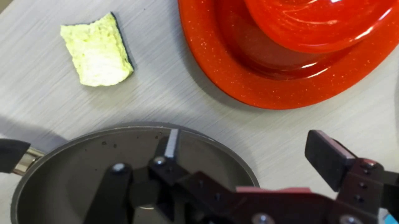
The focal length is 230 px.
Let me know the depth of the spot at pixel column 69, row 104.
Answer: 27.3 centimetres from the camera.
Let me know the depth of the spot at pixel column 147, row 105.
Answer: 28.6 centimetres from the camera.
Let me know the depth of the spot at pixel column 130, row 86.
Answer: 27.2 centimetres from the camera.
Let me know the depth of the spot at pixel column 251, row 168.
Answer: 35.9 centimetres from the camera.
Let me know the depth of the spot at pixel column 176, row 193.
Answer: 9.6 centimetres from the camera.
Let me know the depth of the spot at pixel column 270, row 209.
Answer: 8.5 centimetres from the camera.
